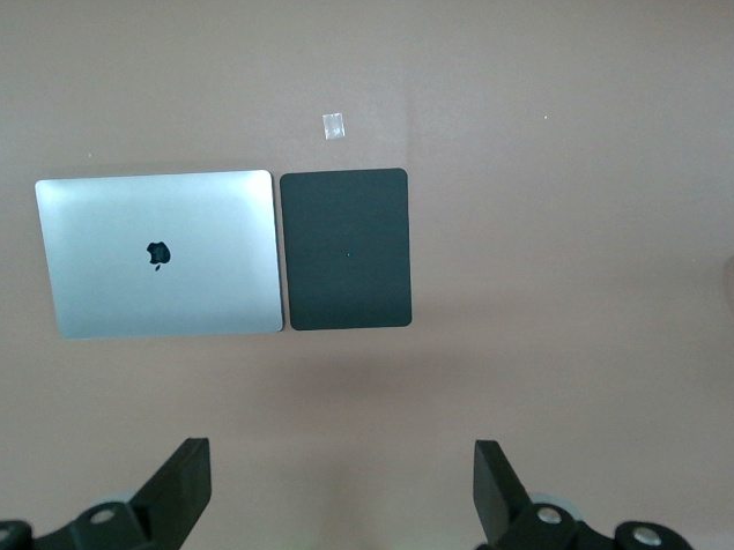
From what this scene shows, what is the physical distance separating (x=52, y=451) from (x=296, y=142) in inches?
22.19

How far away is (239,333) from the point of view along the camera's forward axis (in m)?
0.606

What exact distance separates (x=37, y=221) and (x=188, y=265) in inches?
8.17

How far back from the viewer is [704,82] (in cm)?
54.6

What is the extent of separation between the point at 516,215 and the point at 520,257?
0.180 feet

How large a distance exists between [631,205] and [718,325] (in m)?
0.210

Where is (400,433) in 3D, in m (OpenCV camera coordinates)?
(0.047, 0.225, 0.629)

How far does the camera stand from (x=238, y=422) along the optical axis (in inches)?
24.83

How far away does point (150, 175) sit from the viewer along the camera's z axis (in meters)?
0.576

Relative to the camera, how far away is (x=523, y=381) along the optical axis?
2.015 feet

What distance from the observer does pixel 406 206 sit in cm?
57.8

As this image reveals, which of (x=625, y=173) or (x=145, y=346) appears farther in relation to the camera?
(x=145, y=346)

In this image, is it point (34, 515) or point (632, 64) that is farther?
point (34, 515)

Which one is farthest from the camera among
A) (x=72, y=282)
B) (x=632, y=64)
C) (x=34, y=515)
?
(x=34, y=515)

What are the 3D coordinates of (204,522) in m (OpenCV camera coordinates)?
(-0.242, 0.368, 0.657)

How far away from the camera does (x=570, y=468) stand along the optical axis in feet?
2.080

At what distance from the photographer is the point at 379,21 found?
542 mm

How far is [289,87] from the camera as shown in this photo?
556 mm

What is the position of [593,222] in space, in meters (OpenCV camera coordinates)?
(0.294, -0.068, 0.577)

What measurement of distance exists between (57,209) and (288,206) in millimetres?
302

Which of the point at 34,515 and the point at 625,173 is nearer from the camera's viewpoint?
the point at 625,173

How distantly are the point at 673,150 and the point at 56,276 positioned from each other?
82.0cm

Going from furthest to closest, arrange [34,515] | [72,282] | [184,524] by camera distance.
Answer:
[34,515] → [72,282] → [184,524]
